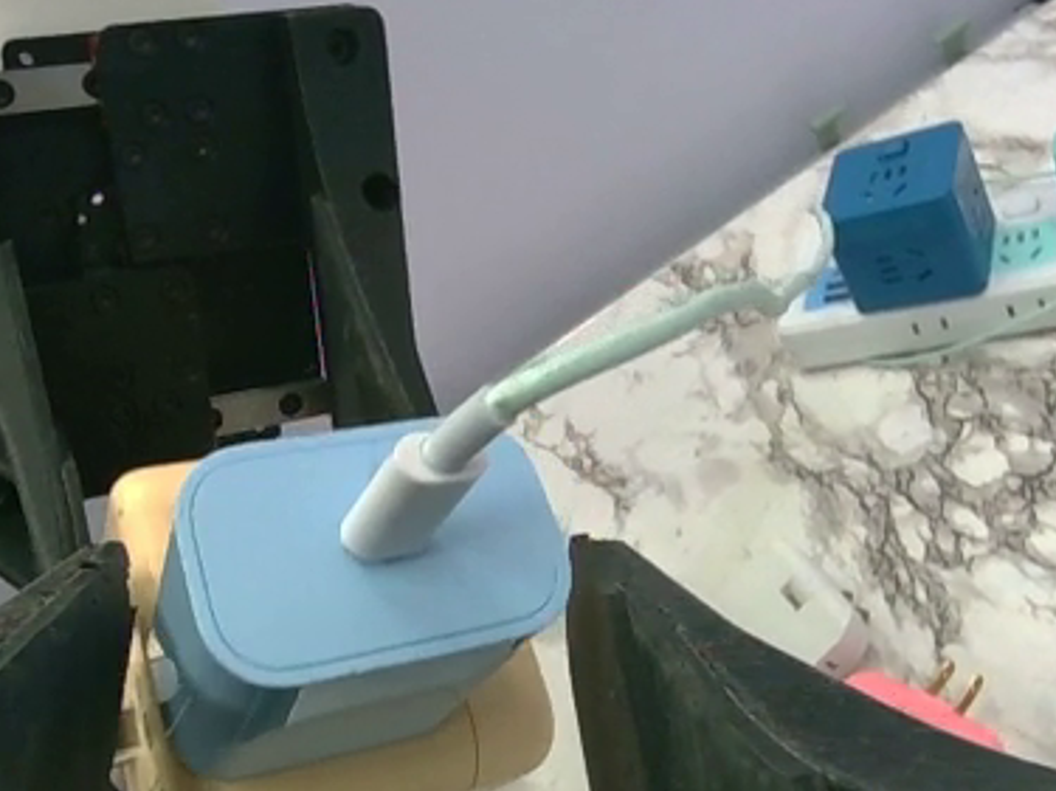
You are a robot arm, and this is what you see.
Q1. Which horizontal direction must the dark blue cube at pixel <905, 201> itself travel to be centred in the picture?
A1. left

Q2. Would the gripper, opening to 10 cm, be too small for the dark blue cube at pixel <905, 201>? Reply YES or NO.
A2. NO

